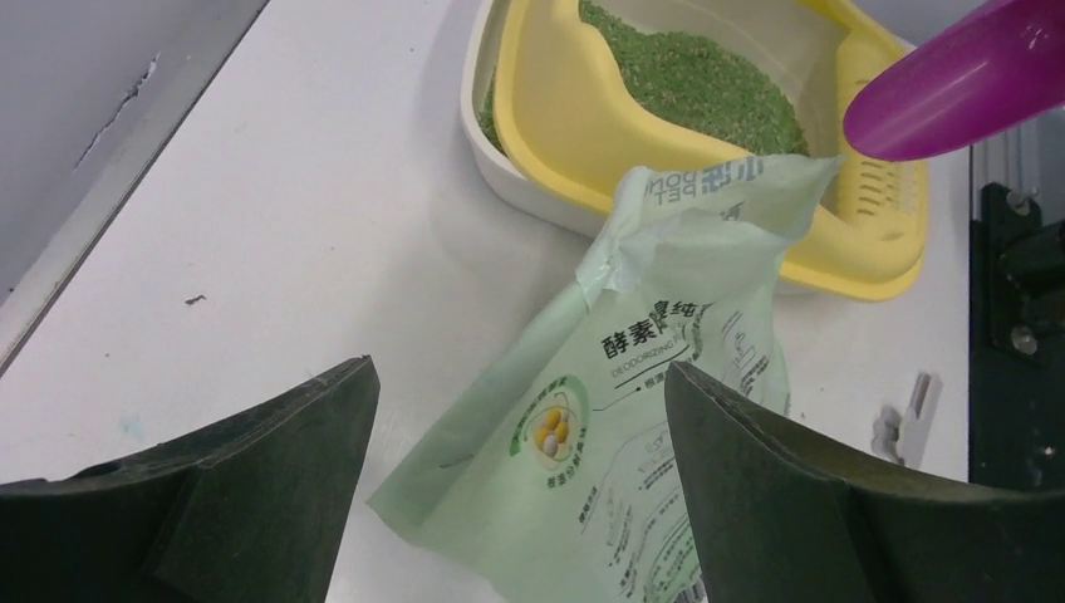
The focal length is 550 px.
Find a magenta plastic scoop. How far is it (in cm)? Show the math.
Location: (981, 78)
Endpoints: (940, 34), (985, 137)
Span in pixels = √((985 − 940)² + (137 − 34)²) = 112 px
True span ≈ 5.2 cm
Distance from the camera = focal length × true span ÷ span in pixels = 550 × 5.2 ÷ 112 = 25.5 cm
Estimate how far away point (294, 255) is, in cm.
38.3
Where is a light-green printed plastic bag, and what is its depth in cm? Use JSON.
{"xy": [534, 486], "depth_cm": 22.0}
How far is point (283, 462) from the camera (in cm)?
9.7
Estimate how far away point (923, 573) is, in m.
0.05
